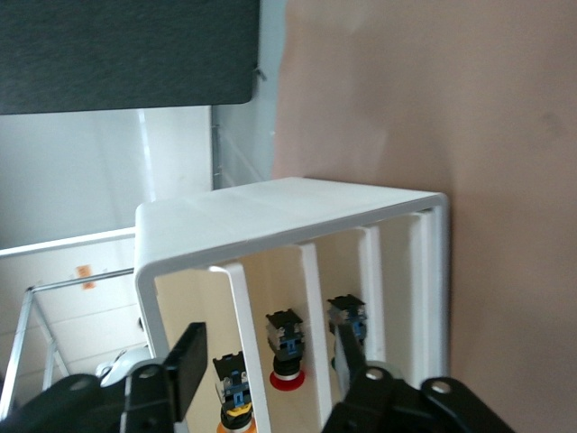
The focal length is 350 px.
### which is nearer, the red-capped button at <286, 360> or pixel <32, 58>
the red-capped button at <286, 360>

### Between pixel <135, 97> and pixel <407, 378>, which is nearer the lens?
pixel <407, 378>

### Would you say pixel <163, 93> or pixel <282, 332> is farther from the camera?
pixel <163, 93>

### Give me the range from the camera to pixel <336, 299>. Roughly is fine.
roughly 15 inches

